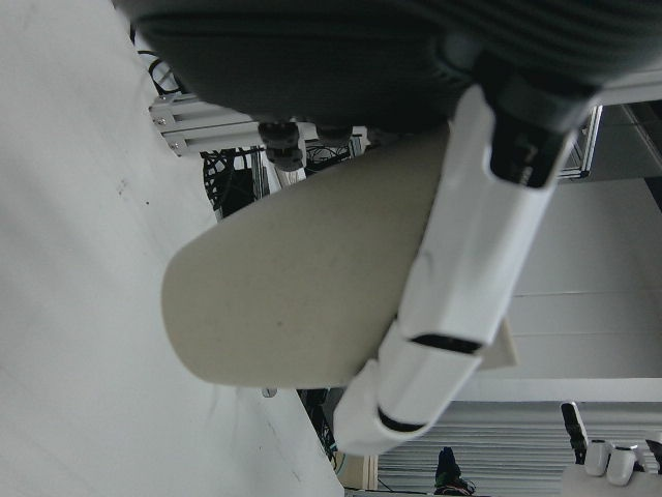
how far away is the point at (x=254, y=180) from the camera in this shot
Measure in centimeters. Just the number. 76.9
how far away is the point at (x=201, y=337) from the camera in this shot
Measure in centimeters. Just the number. 13.0
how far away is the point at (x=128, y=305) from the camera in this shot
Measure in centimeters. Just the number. 48.6
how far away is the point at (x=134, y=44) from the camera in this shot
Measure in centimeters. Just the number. 51.8
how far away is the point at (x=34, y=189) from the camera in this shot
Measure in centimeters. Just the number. 38.0
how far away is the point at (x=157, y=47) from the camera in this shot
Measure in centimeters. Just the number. 8.0
